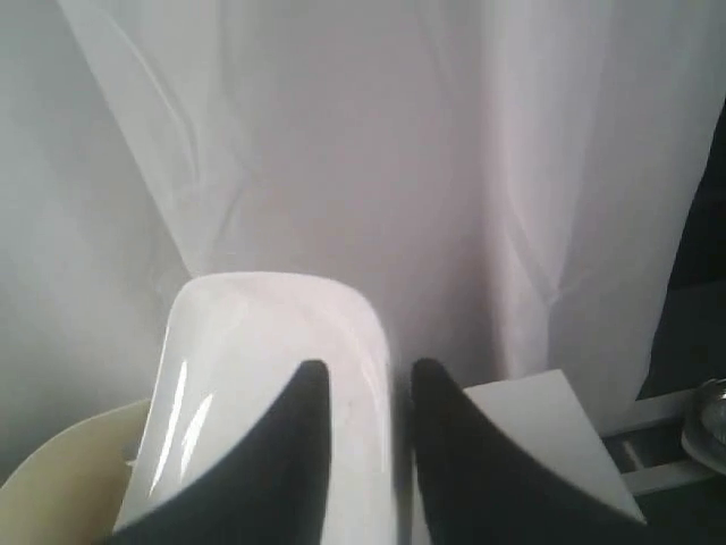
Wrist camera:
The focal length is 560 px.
Measured from the camera, pixel <439, 317> is 49.4 centimeters away.
Measured from the camera, pixel <690, 447> is 100.3 centimeters away.
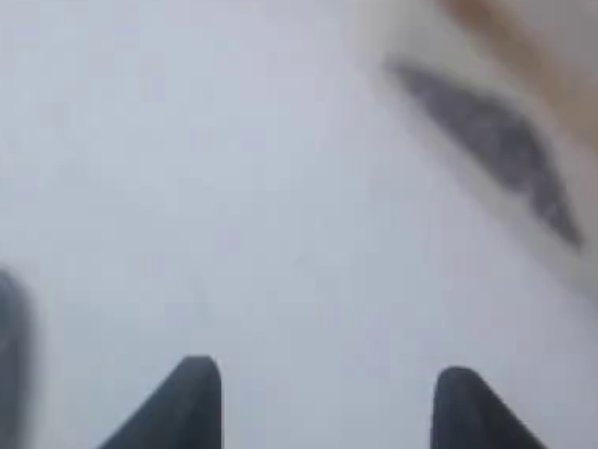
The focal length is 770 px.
Measured from the camera, pixel <143, 73> is 25.5 centimeters away.
Measured from the camera, pixel <551, 25> is 12.0 centimeters away.
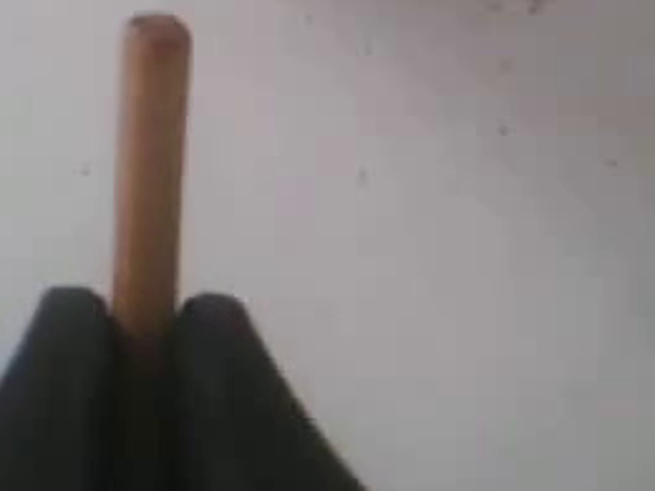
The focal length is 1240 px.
Measured from the camera, pixel <28, 182> is 24.0 centimeters away.
Measured from the camera, pixel <595, 426> is 23.7 centimeters away.
